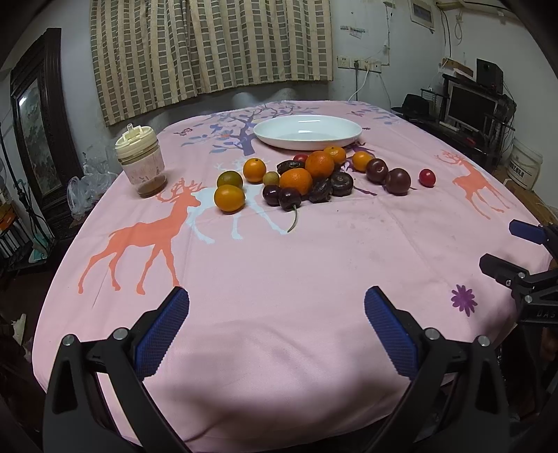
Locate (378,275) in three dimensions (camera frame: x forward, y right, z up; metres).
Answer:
(0.188, 0.098, -0.044)

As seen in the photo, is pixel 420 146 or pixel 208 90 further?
pixel 208 90

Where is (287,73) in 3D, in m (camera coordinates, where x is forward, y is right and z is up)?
(1.005, 0.067, 0.906)

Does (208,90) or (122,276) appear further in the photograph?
(208,90)

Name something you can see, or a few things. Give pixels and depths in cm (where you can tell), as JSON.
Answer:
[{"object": "dark framed cabinet", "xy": [37, 131]}, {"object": "red cherry tomato", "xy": [427, 177], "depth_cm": 29.1}, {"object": "pink deer tablecloth", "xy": [279, 265], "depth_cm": 21.1}, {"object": "lidded jar", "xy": [140, 160], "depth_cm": 29.6}, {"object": "empty white plate", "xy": [307, 131], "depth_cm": 50.6}, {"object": "monitor", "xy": [471, 104]}]

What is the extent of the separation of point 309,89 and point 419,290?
1.342 metres

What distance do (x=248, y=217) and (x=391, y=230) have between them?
17.8 centimetres

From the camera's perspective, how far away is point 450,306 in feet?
0.464

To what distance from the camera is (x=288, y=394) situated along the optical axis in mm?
117

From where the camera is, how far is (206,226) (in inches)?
10.45

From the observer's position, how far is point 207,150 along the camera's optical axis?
469 millimetres

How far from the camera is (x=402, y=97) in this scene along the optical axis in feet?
3.824

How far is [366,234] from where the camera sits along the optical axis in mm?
230

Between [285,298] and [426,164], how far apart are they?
0.407m

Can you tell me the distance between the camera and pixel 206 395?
117mm

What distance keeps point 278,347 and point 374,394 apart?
0.083m

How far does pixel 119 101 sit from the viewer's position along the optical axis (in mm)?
853

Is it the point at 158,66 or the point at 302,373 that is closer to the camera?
the point at 302,373
